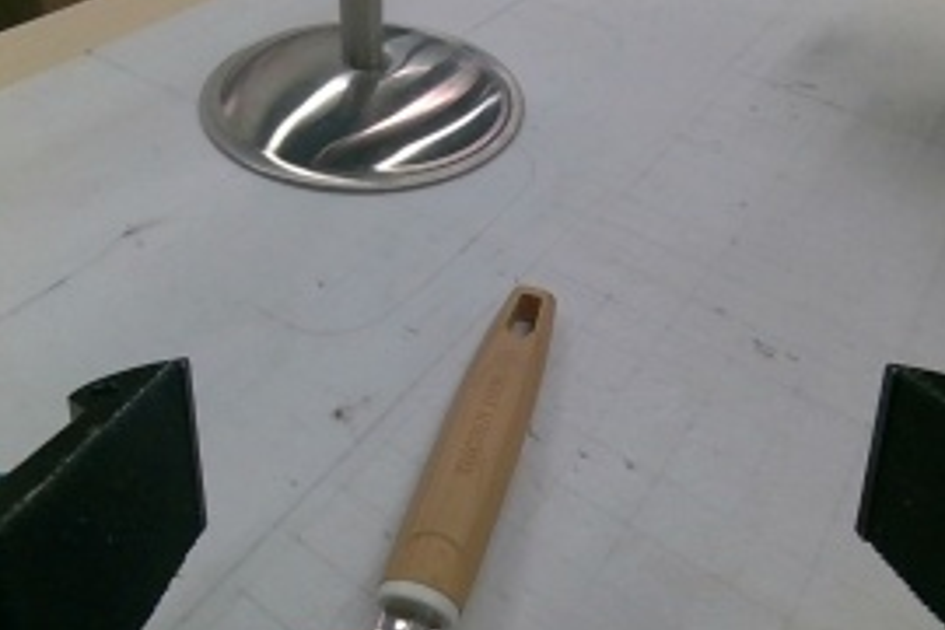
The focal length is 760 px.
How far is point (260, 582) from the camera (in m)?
0.195
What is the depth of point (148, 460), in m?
0.084
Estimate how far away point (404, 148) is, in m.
0.320
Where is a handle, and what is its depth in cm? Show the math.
Position in the image: (453, 516)
Opposite edges: (439, 439), (511, 467)
Size in the image = sqrt((511 - 439)**2 + (467 - 439)**2) = 77 px
Actual size ~ 2.1 cm
Distance from the camera = focal length * actual size / size in the image = 760 * 2.1 / 77 = 20.7 cm
